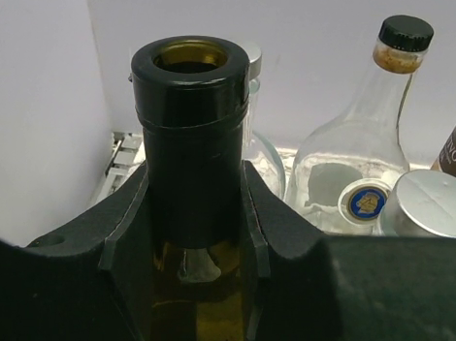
If a flash went off at the camera, which object would its light reach last, the wine bottle at x=188, y=78 or the silver cap at x=430, y=203?
The silver cap.

Which way should the wrist camera pan, left or right, to bring the dark cap at x=408, y=34 to the middle of the image?
Right.

Would pulling the silver cap at x=430, y=203 toward the wine bottle at x=188, y=78 mean dragging it to the right in the image?
No.

If I put my fingers on the left side of the silver cap at x=430, y=203, from the camera's view, are they between the silver cap at x=430, y=203 and the wine bottle at x=188, y=78?
Yes.

Adding atmospheric haze in post, where far objects fade toward gray, which of the silver cap at x=430, y=203 or the dark cap at x=408, y=34 would fade more toward gray?
The dark cap.

